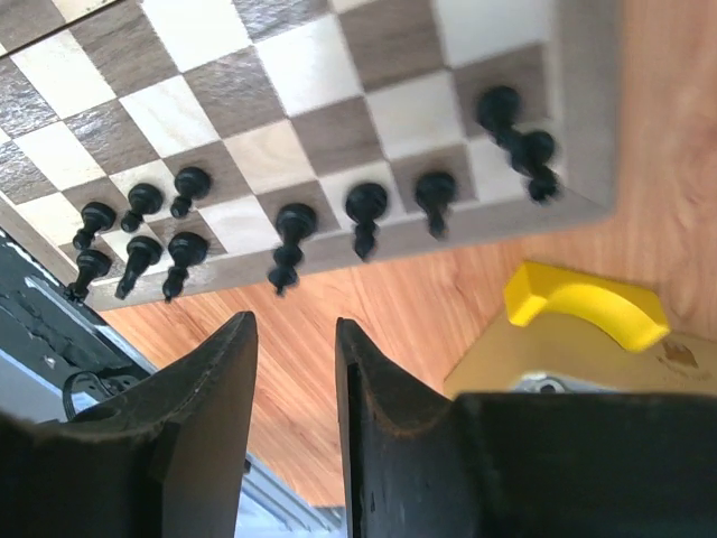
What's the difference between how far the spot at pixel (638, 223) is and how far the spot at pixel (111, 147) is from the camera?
45 millimetres.
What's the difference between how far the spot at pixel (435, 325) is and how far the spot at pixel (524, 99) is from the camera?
137 millimetres.
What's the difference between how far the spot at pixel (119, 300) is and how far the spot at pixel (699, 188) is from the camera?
51 millimetres.
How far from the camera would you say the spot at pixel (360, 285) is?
288 millimetres.
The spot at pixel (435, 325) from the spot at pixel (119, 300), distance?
196 millimetres.
